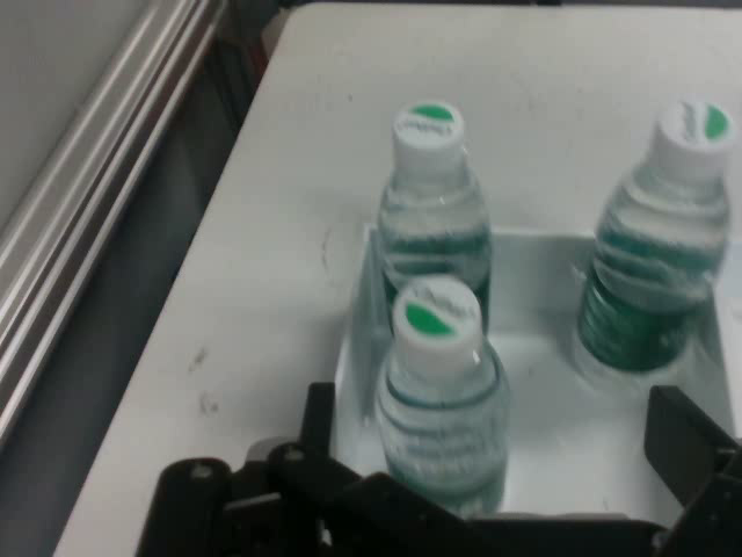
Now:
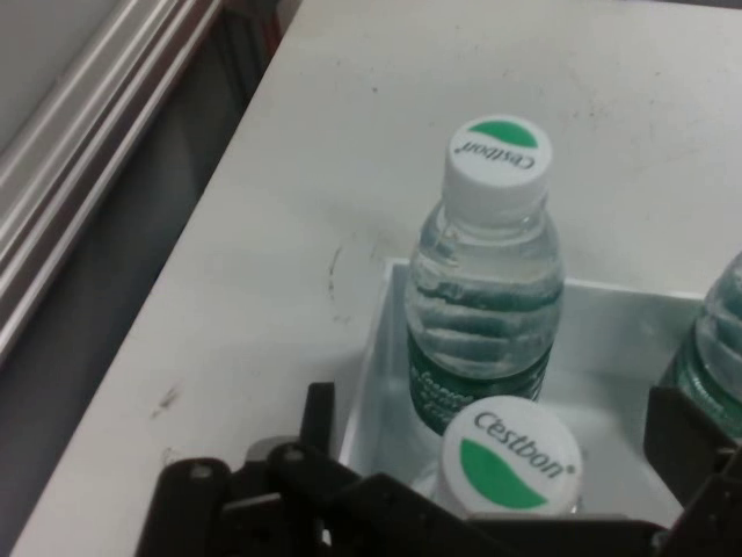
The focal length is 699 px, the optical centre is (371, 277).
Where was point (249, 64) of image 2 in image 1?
[240, 88]
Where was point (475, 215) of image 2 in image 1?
[417, 176]
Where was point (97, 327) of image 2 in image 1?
[123, 327]
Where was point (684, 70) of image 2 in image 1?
[608, 66]
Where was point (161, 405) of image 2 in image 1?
[195, 361]
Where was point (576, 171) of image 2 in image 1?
[520, 155]
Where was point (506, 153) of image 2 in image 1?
[433, 126]
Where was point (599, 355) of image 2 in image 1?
[538, 294]
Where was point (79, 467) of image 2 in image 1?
[132, 413]
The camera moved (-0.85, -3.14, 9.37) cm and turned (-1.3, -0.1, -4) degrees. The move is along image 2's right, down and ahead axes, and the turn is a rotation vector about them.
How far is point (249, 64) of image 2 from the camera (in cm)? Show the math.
Same point in image 1: (240, 88)
Lens distortion: small
Corrected for the turn = (240, 88) rotated by (1.3, 0.1, 4) degrees = (255, 62)
Shift in x = 255 - 249 = 6 px, too small to triangulate
Estimated depth ≈ 88.3 cm
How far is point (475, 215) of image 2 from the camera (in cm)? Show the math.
Same point in image 1: (417, 176)
Lens distortion: small
Corrected for the turn = (417, 176) rotated by (1.3, 0.1, 4) degrees = (426, 163)
Shift in y = 163 - 215 = -52 px
Pixels from centre = 163 - 277 = -114 px
Depth = (focal length · move down - pixels from centre · move ahead) / shift = (699 · (-3.14) - (-114) · 9.37) / (-52) = (-2194.86 - (-1068.18)) / (-52) = -1126.68 / (-52) = 21.7 cm
